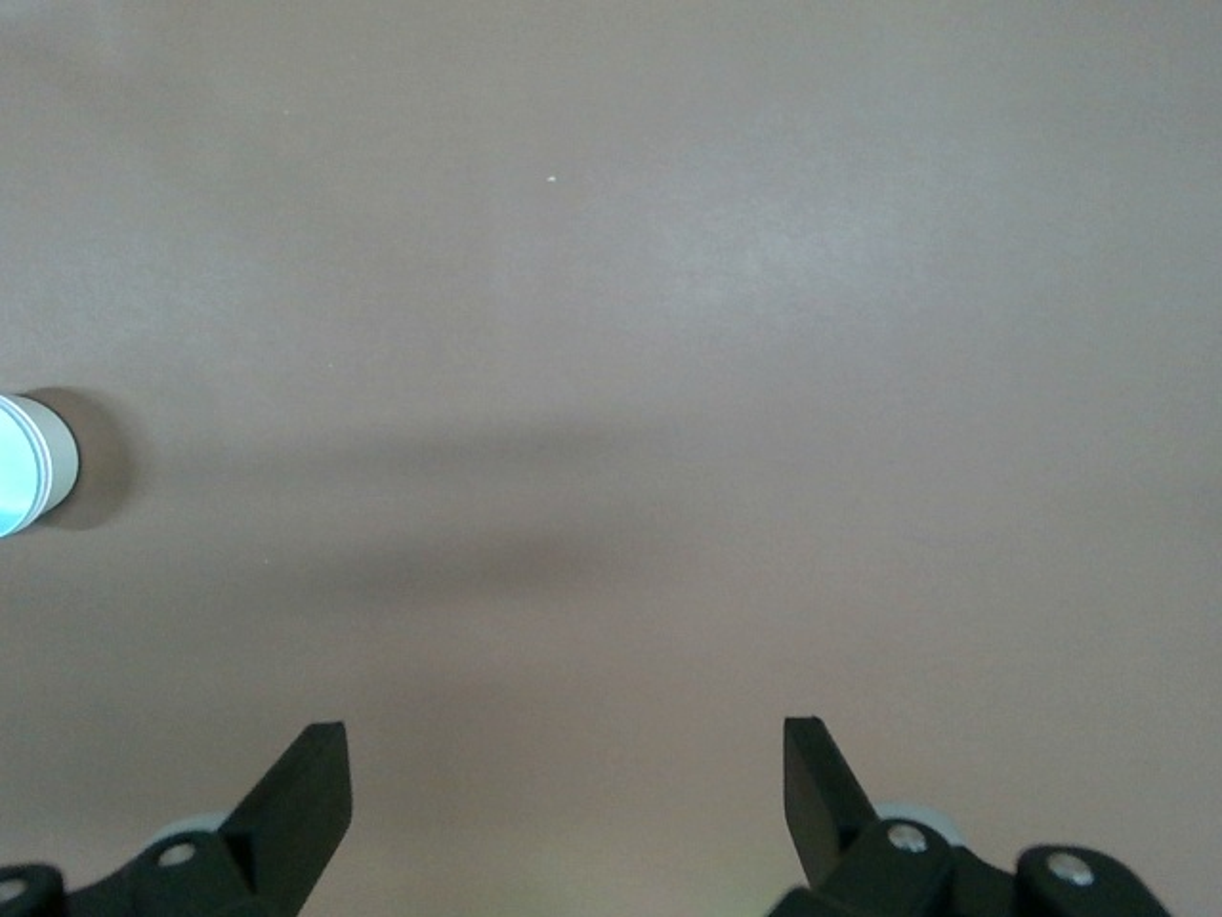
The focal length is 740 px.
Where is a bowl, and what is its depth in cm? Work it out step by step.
Location: (23, 465)
Edge pixels: (40, 404), (40, 518)
Size in the image = 518 - 404 = 114 px
True size: about 9.0 cm
Depth = focal length * true size / size in the image = 740 * 9.0 / 114 = 58.4 cm
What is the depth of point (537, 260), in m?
0.579
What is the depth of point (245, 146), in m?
0.573
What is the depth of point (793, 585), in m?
0.613
